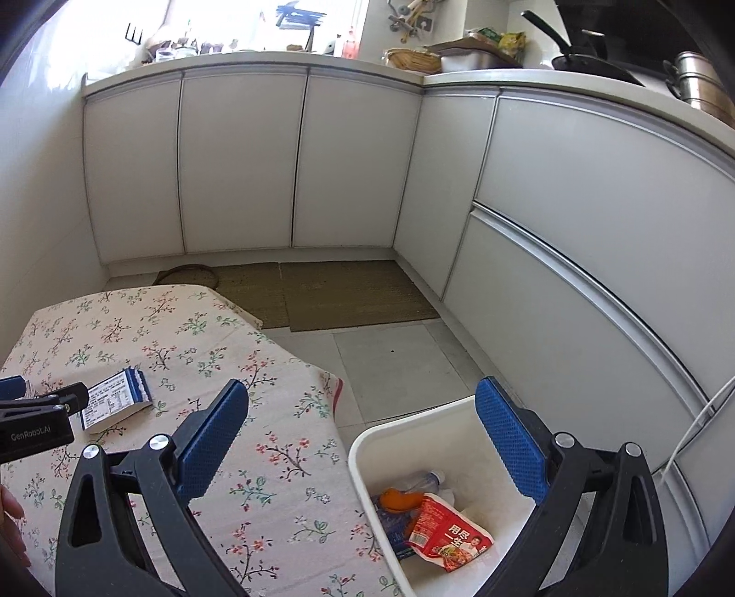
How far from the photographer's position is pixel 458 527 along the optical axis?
0.308 m

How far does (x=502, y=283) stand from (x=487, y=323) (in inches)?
4.48

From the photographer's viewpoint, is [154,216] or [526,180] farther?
[154,216]

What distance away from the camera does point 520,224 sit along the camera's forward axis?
52.6 centimetres

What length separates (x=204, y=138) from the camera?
667 mm

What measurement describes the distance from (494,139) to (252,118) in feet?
2.267

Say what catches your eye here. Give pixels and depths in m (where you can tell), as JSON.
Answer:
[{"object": "plastic bottle", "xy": [425, 480], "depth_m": 0.400}, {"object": "flat box", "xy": [115, 400]}, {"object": "red packet", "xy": [448, 537], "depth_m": 0.297}, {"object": "white cable", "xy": [704, 409]}, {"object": "counter", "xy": [507, 75]}, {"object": "white bin", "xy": [432, 441], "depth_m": 0.332}]

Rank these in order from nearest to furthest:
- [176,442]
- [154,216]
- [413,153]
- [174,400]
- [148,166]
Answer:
[176,442]
[174,400]
[148,166]
[154,216]
[413,153]

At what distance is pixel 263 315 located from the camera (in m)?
0.803

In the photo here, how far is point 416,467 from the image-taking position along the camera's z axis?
0.378m

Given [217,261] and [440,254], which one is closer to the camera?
[440,254]

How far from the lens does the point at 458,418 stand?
32.8 cm

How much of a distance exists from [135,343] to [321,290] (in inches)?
26.98

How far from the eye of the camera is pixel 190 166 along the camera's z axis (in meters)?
0.702

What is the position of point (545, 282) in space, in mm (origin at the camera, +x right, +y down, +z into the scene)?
(365, -43, 478)

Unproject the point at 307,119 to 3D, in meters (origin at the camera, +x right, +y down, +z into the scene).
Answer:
(-0.172, -0.581, 0.743)

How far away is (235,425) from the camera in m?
0.092

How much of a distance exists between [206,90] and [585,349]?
3.772 feet
